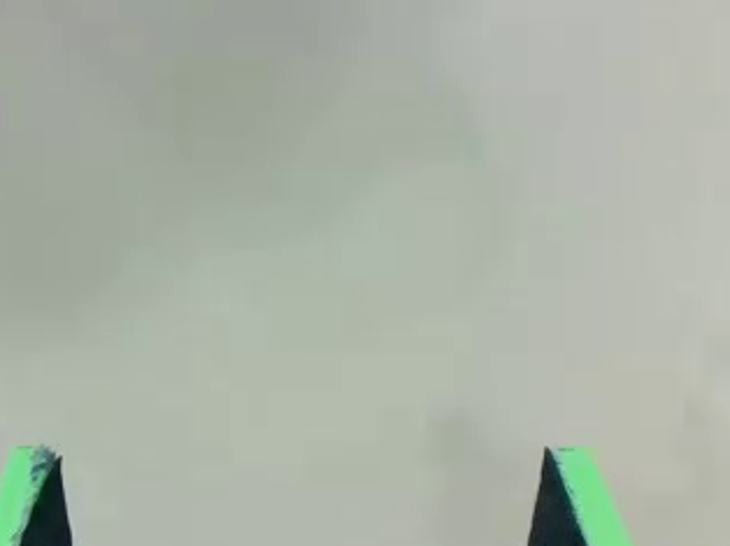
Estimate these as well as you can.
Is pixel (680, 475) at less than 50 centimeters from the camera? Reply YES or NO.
YES.
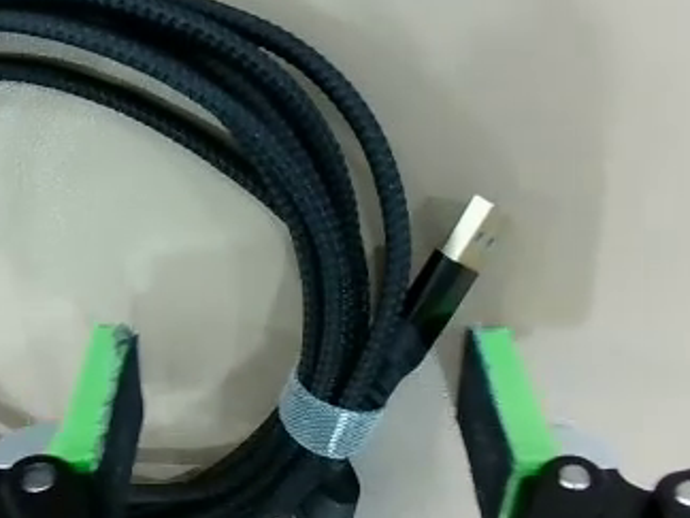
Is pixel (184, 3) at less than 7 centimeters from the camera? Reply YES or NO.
NO.
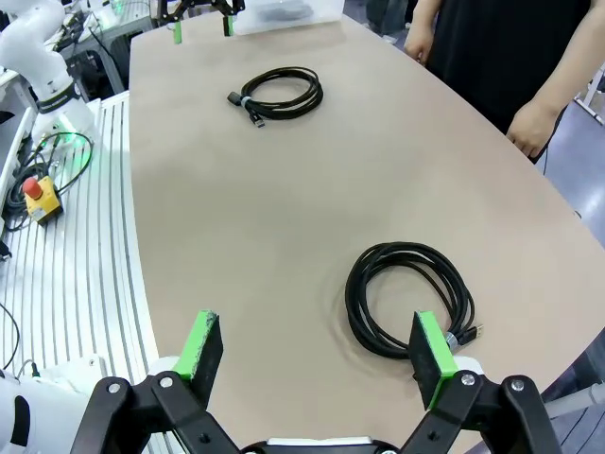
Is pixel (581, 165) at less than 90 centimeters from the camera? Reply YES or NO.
NO.
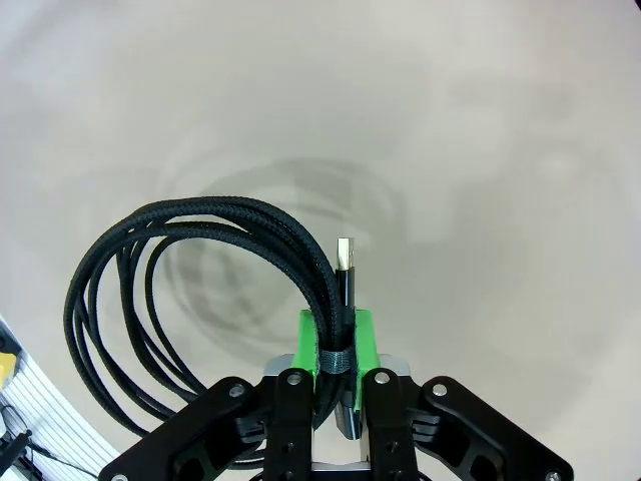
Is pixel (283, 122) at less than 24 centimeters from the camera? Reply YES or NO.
YES.
